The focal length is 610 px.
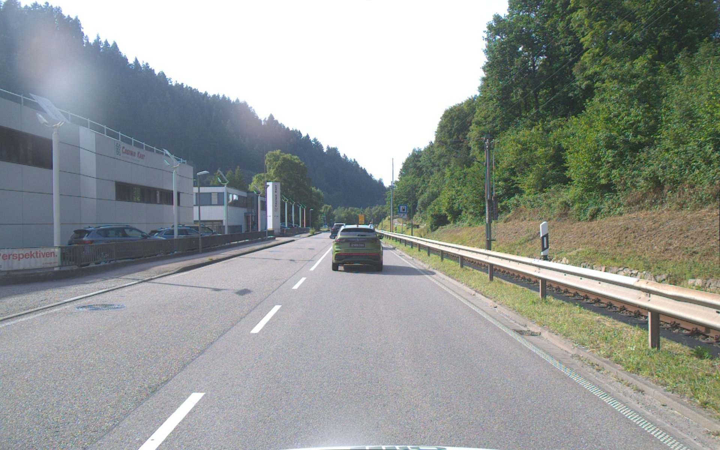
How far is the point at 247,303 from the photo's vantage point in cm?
1149

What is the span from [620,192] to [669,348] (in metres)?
28.8

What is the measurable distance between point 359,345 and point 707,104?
892 inches

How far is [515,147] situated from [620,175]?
727 inches

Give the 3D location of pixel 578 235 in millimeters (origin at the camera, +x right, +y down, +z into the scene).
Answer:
(11246, 701, 32026)

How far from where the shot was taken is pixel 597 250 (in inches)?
1046

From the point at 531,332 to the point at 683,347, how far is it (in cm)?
230

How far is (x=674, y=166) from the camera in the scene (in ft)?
90.5

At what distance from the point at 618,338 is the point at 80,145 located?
33438 millimetres

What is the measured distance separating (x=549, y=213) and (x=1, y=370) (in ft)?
138

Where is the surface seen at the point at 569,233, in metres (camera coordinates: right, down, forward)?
(11.31, 0.64, 33.56)

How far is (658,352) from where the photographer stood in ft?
21.3

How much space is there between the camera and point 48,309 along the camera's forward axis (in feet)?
34.4

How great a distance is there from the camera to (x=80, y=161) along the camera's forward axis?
3415cm

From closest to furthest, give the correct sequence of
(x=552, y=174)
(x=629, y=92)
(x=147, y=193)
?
(x=629, y=92) → (x=147, y=193) → (x=552, y=174)

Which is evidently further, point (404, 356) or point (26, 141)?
point (26, 141)

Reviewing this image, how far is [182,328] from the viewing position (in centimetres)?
876

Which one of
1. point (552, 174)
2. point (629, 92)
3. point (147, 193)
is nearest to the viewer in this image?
point (629, 92)

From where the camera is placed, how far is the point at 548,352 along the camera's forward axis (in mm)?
7390

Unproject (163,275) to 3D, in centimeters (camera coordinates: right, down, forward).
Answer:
(-573, 147, 1711)

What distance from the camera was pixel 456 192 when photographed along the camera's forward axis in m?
77.6

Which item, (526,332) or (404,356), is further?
(526,332)
